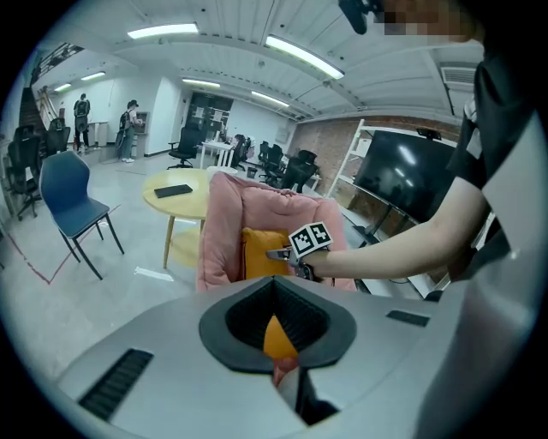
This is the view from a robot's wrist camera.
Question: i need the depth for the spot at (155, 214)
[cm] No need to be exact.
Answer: 120 cm

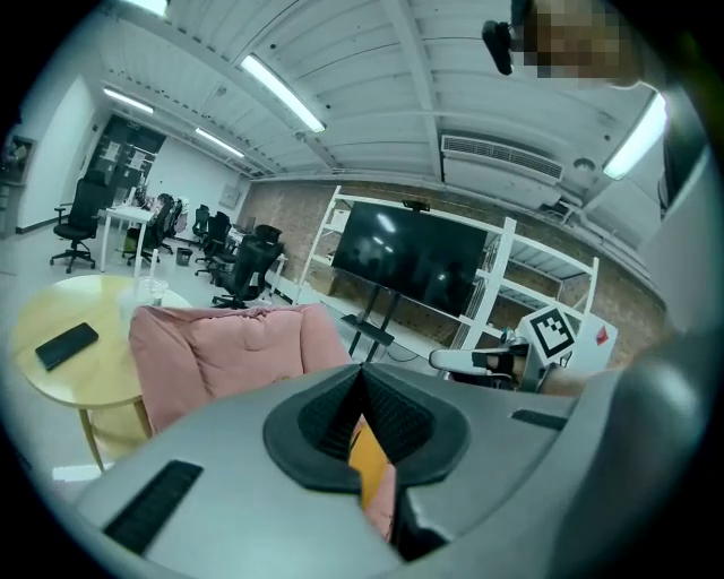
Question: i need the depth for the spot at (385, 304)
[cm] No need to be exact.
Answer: 222 cm

